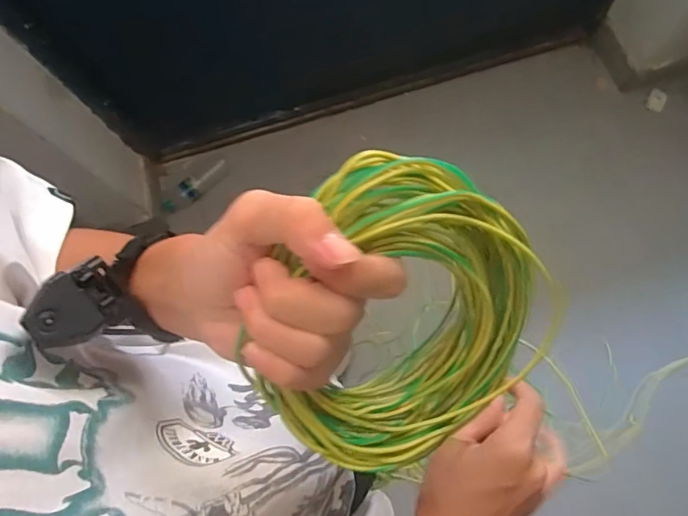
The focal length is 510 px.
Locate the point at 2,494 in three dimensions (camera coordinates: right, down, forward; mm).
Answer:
(-124, 86, 185)

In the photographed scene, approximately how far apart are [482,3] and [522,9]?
13.0 centimetres

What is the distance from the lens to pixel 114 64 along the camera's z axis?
1197 mm

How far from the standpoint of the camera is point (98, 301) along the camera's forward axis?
257 mm

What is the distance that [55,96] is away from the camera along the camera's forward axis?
112.8cm

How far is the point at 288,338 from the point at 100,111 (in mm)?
1288

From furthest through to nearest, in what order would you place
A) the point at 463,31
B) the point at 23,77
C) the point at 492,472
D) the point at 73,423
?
the point at 463,31, the point at 23,77, the point at 492,472, the point at 73,423

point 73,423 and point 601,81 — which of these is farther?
point 601,81

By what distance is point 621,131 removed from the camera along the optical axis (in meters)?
1.750

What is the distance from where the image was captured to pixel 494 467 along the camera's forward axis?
0.314 m

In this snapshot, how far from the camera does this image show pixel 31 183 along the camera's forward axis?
358 millimetres

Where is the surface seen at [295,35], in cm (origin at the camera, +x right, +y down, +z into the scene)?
(-13.6, -62.3, 141.7)

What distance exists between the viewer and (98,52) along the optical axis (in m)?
1.156

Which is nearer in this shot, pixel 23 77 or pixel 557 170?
pixel 23 77

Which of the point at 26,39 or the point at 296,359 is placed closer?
the point at 296,359

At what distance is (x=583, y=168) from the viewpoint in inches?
74.18

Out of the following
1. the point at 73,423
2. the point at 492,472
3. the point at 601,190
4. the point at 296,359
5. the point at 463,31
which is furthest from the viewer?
the point at 601,190

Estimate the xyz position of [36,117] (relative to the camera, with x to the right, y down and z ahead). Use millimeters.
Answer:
(-631, -289, 1040)

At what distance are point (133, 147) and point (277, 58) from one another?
486mm

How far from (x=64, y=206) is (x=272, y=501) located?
250mm

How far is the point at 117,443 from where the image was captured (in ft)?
0.825

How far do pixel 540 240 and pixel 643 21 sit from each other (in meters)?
0.865

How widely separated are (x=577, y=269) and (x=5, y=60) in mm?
1930
